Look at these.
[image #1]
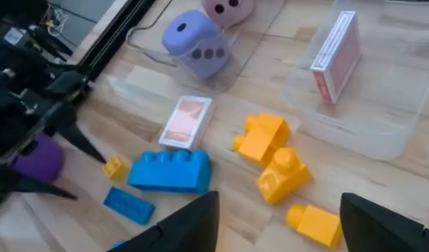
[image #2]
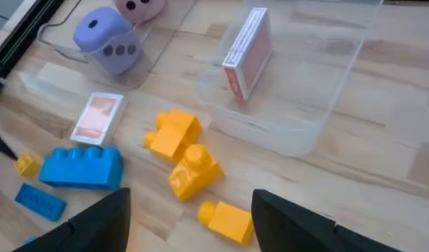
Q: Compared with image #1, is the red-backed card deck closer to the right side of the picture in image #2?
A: no
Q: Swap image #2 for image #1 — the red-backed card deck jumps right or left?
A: right
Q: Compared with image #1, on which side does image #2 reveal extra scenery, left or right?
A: right
